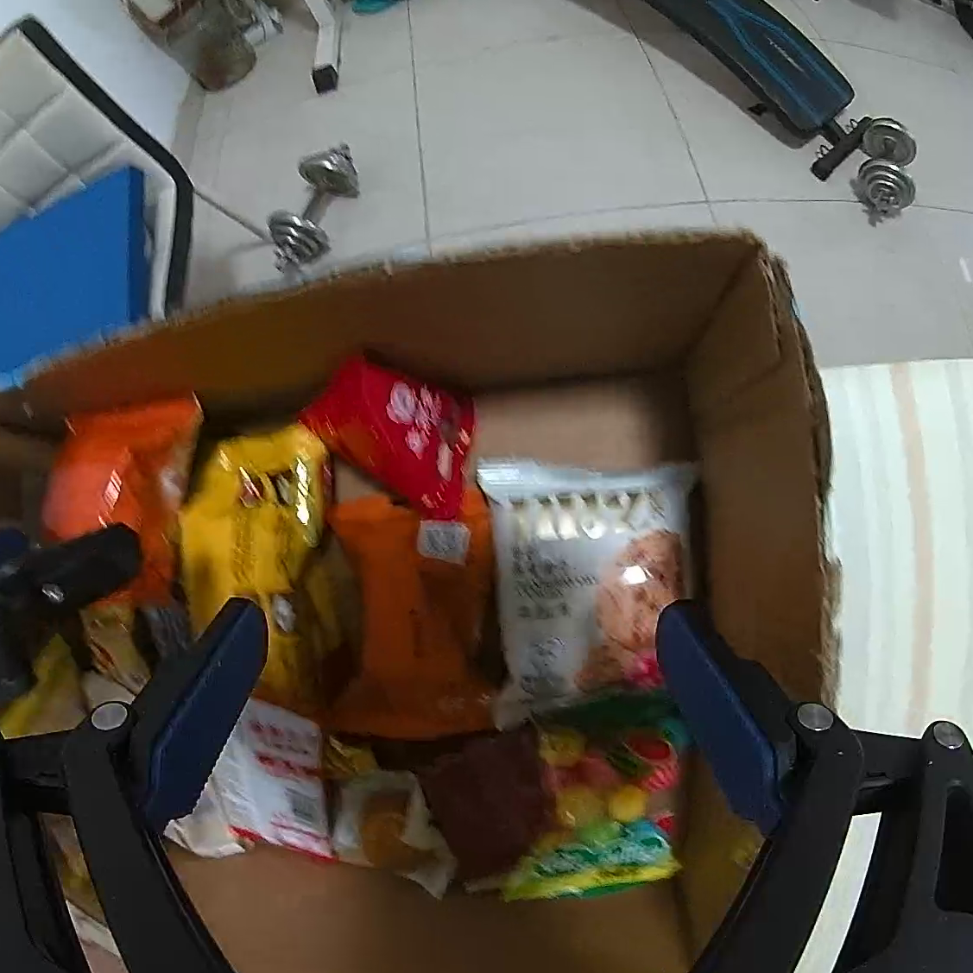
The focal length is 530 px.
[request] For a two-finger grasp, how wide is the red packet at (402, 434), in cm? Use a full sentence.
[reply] For the red packet at (402, 434), the width is 4.2 cm.
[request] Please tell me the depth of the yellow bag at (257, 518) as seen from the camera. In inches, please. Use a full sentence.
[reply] The yellow bag at (257, 518) lies at roughly 7.8 in from the camera.
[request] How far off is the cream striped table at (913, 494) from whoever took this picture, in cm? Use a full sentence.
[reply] Relative to the camera, the cream striped table at (913, 494) sits at a depth of 17.9 cm.
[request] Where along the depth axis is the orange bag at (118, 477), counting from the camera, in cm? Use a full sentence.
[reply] The z-distance from the camera to the orange bag at (118, 477) is 17.0 cm.
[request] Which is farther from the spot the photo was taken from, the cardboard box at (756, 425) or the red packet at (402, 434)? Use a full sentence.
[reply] Out of the cardboard box at (756, 425) and the red packet at (402, 434), the one further from the camera is the red packet.
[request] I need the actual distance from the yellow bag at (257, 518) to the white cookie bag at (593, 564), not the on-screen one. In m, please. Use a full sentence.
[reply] Between the yellow bag at (257, 518) and the white cookie bag at (593, 564), the distance is 0.129 m.
